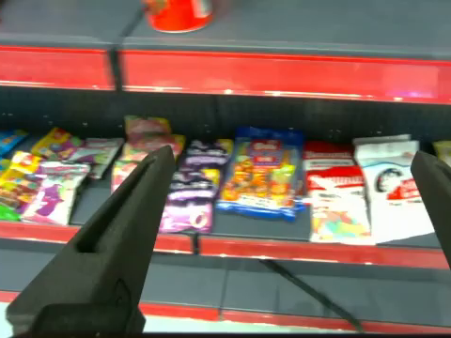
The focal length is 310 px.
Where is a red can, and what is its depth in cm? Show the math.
Position in the image: (177, 15)
Opposite edges: (147, 16), (211, 16)
Size in pixels = 211 − 147 = 64 px
True size ≈ 6.6 cm
Depth = focal length × true size ÷ size in pixels = 310 × 6.6 ÷ 64 = 32.0 cm
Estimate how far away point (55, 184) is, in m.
0.67
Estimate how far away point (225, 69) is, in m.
0.30
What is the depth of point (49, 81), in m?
0.33
